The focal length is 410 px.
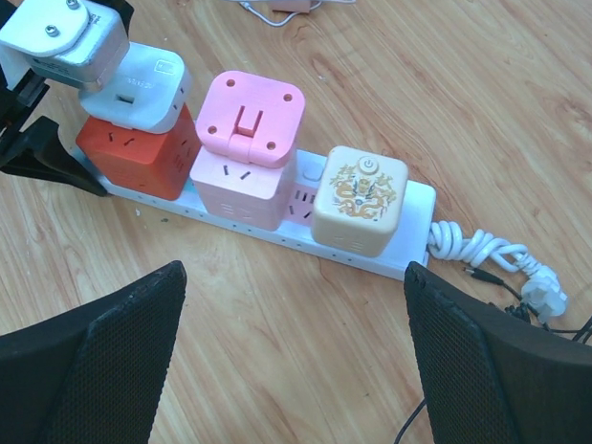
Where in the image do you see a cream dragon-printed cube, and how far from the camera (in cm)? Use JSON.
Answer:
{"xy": [358, 202], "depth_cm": 24.2}

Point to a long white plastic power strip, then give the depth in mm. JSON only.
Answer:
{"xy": [418, 211], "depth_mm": 316}

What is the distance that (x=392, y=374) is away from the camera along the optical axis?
31.4cm

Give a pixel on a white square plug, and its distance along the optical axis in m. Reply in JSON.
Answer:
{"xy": [138, 87], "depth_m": 0.263}

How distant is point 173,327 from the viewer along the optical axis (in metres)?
0.14

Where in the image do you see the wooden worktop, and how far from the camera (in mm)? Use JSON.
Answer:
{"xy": [530, 106], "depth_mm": 400}

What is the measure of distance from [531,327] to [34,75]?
0.930ft

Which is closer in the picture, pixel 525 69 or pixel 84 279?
pixel 84 279

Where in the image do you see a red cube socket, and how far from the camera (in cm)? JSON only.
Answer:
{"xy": [138, 159], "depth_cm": 27.3}

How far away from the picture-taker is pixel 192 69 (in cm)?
41.6

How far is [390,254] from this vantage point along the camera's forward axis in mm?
308

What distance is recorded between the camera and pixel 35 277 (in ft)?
1.12

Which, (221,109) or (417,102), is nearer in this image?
(221,109)

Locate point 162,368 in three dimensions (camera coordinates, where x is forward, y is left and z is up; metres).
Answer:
(0.129, 0.041, -0.045)

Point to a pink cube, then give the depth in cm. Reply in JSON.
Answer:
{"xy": [243, 178], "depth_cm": 25.6}

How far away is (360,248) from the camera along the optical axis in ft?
0.90

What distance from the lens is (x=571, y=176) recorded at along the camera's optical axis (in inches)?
14.68

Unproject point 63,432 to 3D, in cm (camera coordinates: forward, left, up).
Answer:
(7.8, 4.4, -3.9)

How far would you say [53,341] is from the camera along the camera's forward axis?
0.263ft

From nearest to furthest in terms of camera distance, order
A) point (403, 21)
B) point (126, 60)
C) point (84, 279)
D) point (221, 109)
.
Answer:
point (221, 109), point (126, 60), point (84, 279), point (403, 21)

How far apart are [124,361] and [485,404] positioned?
83 millimetres

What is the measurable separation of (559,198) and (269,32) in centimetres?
33.1

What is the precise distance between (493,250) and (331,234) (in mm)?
150
